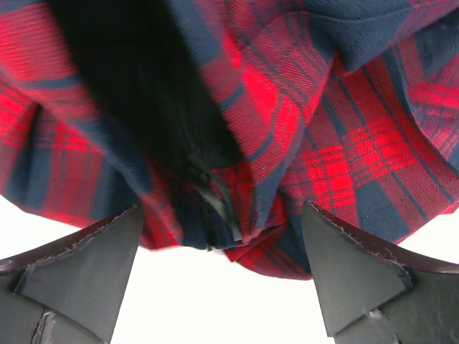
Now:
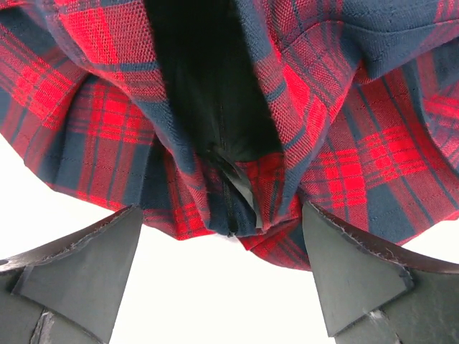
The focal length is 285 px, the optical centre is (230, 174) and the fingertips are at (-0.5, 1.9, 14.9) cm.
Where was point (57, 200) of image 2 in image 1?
[27, 221]
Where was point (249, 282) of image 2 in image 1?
[237, 293]
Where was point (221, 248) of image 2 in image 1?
[207, 259]
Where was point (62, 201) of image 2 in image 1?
[32, 221]
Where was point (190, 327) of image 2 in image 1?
out of view
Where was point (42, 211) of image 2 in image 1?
[11, 233]
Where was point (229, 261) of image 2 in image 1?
[215, 273]
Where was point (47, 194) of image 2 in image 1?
[17, 216]
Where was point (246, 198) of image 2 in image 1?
[218, 211]
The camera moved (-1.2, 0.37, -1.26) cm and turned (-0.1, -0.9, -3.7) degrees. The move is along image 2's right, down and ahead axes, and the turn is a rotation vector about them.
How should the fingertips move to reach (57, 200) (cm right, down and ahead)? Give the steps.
Match in image 1: (27, 221)
Lens distortion: small
Without the rotation = (27, 221) rotated by (0.1, 0.9, 3.7) degrees = (31, 207)
Parallax in x = 31 − 57 = -26 px
Pixels from centre = 31 − 230 = -199 px
Depth = (focal length × move right − pixels from centre × move ahead) ÷ parallax = (285 × (-1.2) − (-199) × (-1.26)) ÷ (-26) = (-342 − 250.74) ÷ (-26) = -592.74 ÷ (-26) = 22.8 cm
Right of the camera ≈ -14.1 cm
Down from the camera ≈ 2.1 cm
Offset = (right, down, depth) − fingertips = (-14.1, 2.1, 22.8) − (-0.5, 1.9, 14.9) = (-13.6, 0.2, 7.9) cm
Between the fingers? no
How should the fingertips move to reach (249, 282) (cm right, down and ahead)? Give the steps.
Match in image 1: (237, 293)
Lens distortion: small
Without the rotation = (237, 293) rotated by (0.1, 0.9, 3.7) degrees = (234, 293)
Parallax in x = 234 − 249 = -15 px
Pixels from centre = 234 − 230 = 4 px
Depth = (focal length × move right − pixels from centre × move ahead) ÷ parallax = (285 × (-1.2) − 4 × (-1.26)) ÷ (-15) = (-342 − (-5.04)) ÷ (-15) = -336.96 ÷ (-15) = 22.5 cm
Right of the camera = (x − centre x) × depth ÷ focal length = (249 − 230) × 22.5 ÷ 285 = 1.5 cm
Down from the camera = (y − centre y) × depth ÷ focal length = (282 − 174) × 22.5 ÷ 285 = 8.5 cm
Offset = (right, down, depth) − fingertips = (1.5, 8.5, 22.5) − (-0.5, 1.9, 14.9) = (2.0, 6.6, 7.6) cm
Between the fingers? no
